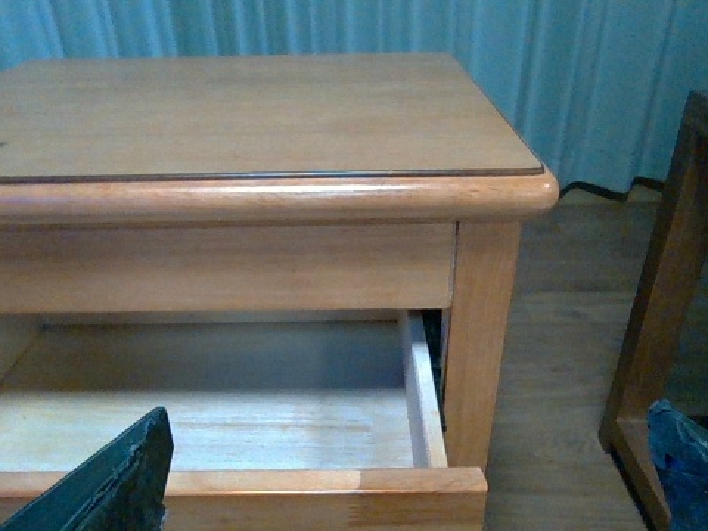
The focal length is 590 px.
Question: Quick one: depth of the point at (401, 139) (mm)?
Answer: It's roughly 394 mm from the lens.

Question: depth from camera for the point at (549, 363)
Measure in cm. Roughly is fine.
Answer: About 107 cm from the camera.

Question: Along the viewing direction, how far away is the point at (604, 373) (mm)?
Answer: I'd estimate 1044 mm.

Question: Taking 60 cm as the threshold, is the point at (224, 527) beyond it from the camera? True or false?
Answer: false

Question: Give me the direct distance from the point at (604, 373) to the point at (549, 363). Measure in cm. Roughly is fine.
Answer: About 10 cm apart.

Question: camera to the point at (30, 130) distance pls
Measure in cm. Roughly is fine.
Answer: Somewhere near 43 cm.

